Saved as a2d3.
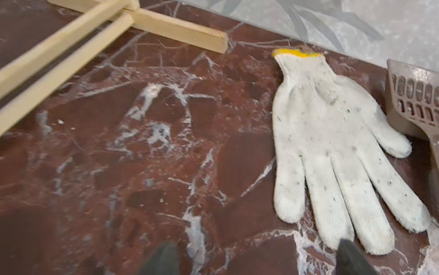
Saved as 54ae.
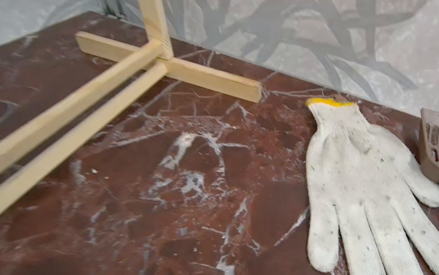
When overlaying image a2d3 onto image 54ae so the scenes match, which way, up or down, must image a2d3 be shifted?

down

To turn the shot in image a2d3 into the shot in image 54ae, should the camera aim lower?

no

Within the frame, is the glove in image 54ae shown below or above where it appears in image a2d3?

below

